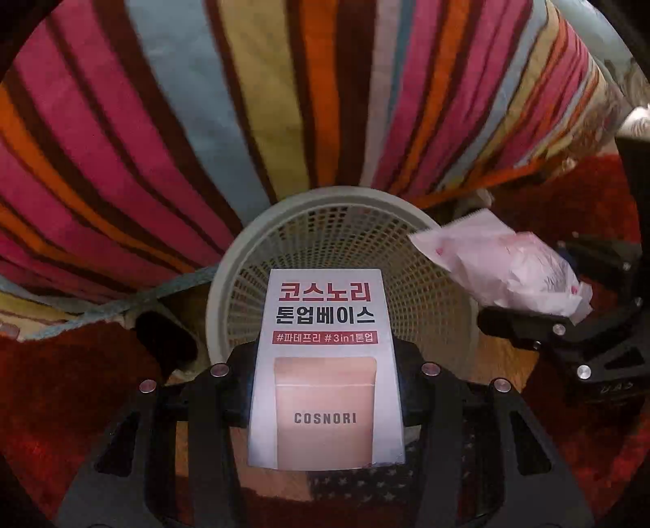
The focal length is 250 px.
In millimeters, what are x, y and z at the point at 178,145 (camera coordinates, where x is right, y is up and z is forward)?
(-79, 64, 107)

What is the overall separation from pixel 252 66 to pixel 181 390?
14.2 centimetres

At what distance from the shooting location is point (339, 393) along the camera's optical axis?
0.242 feet

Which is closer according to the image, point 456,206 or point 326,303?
point 326,303

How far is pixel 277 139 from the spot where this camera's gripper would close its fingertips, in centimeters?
11.4

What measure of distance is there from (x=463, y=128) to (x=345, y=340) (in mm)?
227

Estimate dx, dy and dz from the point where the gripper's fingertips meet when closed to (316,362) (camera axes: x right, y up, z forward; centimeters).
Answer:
(-0.3, 0.1, -4.8)

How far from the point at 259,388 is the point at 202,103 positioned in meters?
0.129

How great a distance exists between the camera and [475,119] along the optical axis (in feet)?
0.585

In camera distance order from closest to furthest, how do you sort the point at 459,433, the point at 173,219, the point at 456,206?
1. the point at 459,433
2. the point at 173,219
3. the point at 456,206

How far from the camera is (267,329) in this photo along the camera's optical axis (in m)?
0.094

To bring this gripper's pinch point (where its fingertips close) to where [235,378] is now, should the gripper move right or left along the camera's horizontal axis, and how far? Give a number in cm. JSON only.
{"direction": "left", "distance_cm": 3.4}

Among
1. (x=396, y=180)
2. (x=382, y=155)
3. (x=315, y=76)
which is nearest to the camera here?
(x=315, y=76)

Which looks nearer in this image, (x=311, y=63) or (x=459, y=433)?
(x=459, y=433)

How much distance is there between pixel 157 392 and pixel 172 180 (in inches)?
4.68

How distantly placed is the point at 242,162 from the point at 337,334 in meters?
0.118

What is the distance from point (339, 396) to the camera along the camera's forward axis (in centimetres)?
7.3

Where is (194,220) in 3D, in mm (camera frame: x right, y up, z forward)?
(-98, 33, 169)

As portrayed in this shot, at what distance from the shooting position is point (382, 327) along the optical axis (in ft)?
0.298

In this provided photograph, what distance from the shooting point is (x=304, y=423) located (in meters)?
0.069

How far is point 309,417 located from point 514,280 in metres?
0.109

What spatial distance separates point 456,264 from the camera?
11.4 centimetres

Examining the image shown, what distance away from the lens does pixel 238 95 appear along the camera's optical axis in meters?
0.098

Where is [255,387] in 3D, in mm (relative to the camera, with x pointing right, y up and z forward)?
(-25, -44, 80)

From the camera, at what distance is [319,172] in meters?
0.182

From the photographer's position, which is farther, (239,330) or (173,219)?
(239,330)

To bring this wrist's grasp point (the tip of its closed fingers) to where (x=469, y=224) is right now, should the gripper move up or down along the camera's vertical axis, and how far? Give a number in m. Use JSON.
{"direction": "up", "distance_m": 0.057}
